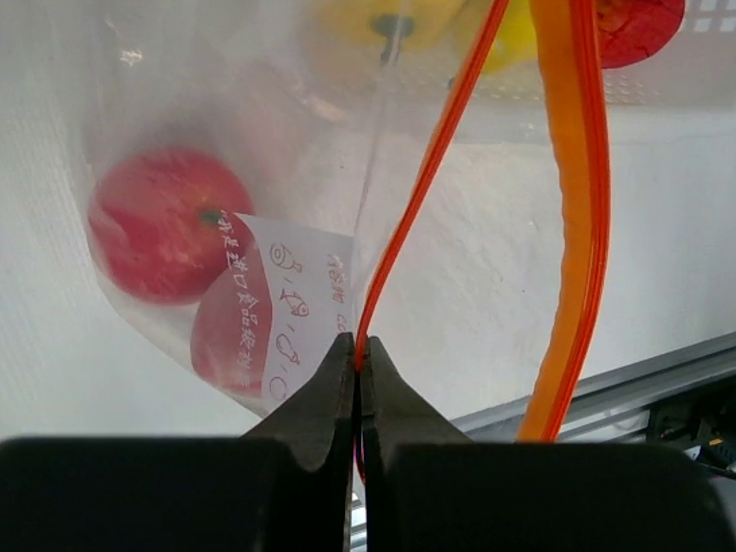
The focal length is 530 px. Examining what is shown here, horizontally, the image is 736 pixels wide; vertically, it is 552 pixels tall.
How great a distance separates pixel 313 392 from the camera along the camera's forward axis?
0.098 metres

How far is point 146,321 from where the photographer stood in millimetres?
318

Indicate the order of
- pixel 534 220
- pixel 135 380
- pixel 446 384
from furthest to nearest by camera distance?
pixel 446 384, pixel 534 220, pixel 135 380

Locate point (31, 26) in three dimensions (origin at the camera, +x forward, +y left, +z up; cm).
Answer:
(24.9, 16.1, 11.9)

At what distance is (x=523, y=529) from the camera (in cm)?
3.0

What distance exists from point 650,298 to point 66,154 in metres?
0.439

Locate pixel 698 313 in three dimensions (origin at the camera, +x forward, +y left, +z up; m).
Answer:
(0.468, -0.298, -0.033)

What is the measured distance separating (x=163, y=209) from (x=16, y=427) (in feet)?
0.607

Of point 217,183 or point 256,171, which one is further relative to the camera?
point 256,171

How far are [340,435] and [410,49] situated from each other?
235 millimetres

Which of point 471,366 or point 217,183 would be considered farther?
point 471,366

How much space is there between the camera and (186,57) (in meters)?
0.273

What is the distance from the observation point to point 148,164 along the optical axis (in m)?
0.276

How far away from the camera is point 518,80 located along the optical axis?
0.955 feet

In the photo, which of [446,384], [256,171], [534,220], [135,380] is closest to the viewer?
[256,171]

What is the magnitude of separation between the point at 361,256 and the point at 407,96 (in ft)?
0.342

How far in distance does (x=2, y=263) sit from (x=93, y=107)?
3.98 inches

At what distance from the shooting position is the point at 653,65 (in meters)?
0.293

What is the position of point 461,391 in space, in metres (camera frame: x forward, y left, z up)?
(0.420, -0.075, -0.092)

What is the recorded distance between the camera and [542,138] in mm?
351

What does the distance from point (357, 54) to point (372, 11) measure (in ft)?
0.105

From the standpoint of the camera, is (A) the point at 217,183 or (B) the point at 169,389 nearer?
(A) the point at 217,183

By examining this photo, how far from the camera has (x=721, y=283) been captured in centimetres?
46.2
